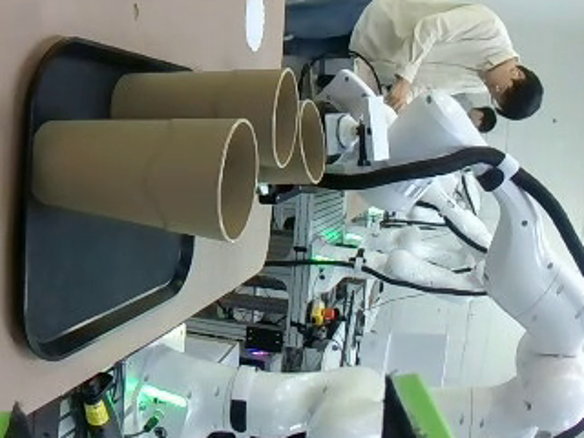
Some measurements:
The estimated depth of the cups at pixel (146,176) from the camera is 0.4 metres.
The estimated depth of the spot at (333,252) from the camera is 2.9 metres.
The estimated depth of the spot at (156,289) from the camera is 0.7 metres.
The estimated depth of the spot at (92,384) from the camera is 0.8 metres.
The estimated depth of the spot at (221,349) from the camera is 2.5 metres.
